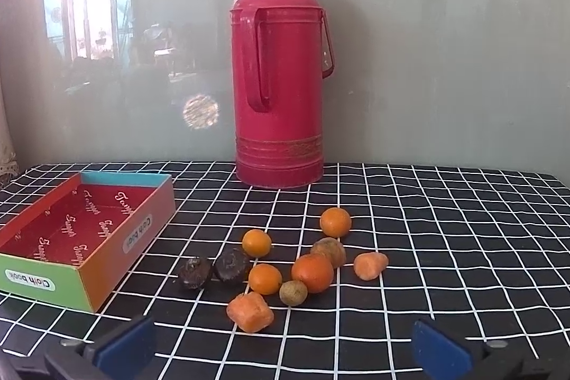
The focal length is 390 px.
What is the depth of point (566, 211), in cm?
54.1
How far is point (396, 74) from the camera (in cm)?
65.7
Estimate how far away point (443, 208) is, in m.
0.56
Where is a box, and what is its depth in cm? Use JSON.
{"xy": [67, 248], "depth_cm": 46.2}
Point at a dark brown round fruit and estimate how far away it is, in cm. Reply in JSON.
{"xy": [193, 272], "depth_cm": 39.0}
